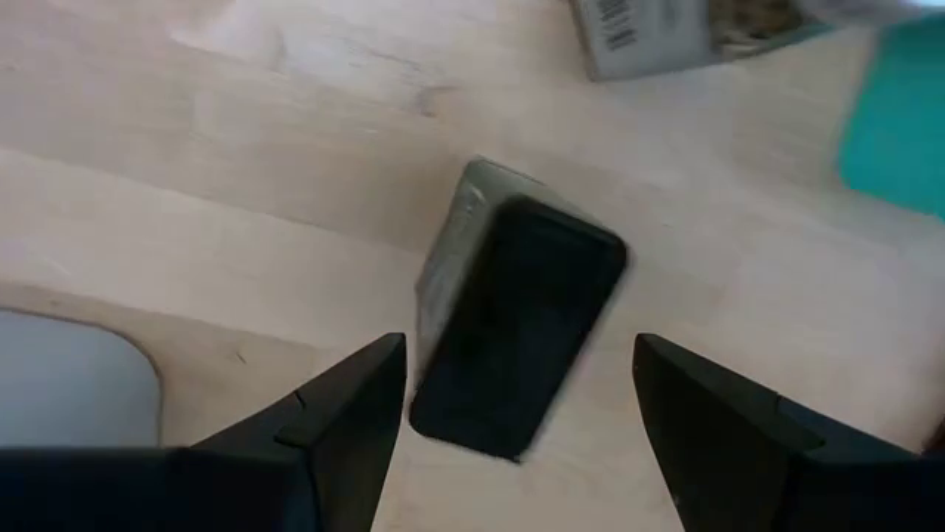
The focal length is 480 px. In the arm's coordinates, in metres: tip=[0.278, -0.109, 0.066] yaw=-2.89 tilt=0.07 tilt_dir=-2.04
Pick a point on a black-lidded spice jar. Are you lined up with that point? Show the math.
Black-lidded spice jar: at (516, 328)
Where the gripper would land: (521, 349)
Error right in the image: about -0.003 m
Error up in the image: about 0.009 m
Image right, in the arm's axes = (cos(yaw), sin(yaw)) = (cos(-2.89), sin(-2.89)) = (-0.969, -0.249)
Image up, in the arm's axes = (-sin(yaw), cos(yaw)) = (0.249, -0.969)
Move = error right * image right + error up * image up = -0.003 * (-0.969, -0.249) + 0.009 * (0.249, -0.969) = (0.005, -0.008) m
Target = tip + move = (0.278, -0.109) + (0.005, -0.008) = (0.283, -0.117) m
Length of the move = sqrt(0.005^2 + (-0.008)^2) = 0.009 m
Lined up (within 0.02 m)? 0.009 < 0.02, so yes
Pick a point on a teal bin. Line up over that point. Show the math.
Teal bin: at (902, 120)
Where the gripper would land: (521, 349)
Error right in the image: about 0.135 m
Error up in the image: about 0.050 m
Image right, in the arm's axes = (cos(yaw), sin(yaw)) = (cos(-2.89), sin(-2.89)) = (-0.969, -0.249)
Image up, in the arm's axes = (-sin(yaw), cos(yaw)) = (0.249, -0.969)
Move = error right * image right + error up * image up = 0.135 * (-0.969, -0.249) + 0.050 * (0.249, -0.969) = (-0.118, -0.082) m
Target = tip + move = (0.278, -0.109) + (-0.118, -0.082) = (0.160, -0.191) m
Length of the move = sqrt((-0.118)^2 + (-0.082)^2) = 0.144 m
Already lined up (within 0.02 m)? 0.144 >= 0.02, so no
